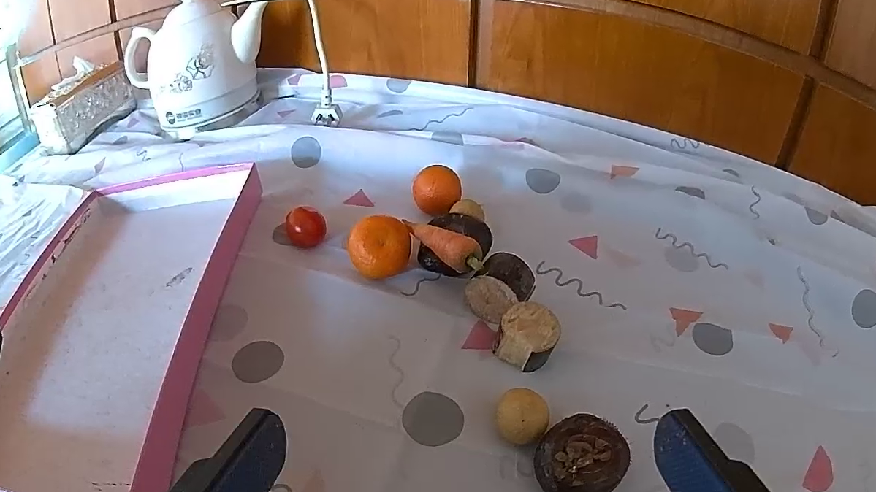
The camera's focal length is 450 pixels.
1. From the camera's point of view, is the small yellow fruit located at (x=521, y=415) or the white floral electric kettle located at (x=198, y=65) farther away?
The white floral electric kettle, it's more distant.
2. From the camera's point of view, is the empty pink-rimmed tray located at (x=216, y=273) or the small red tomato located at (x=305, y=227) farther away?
The small red tomato, it's more distant.
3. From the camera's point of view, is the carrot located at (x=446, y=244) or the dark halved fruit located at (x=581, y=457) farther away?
The carrot, it's more distant.
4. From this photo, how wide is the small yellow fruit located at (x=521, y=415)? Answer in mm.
About 27mm, judging by the image.
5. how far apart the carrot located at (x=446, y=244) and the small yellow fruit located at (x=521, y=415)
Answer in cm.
Roughly 11.3cm in a straight line.
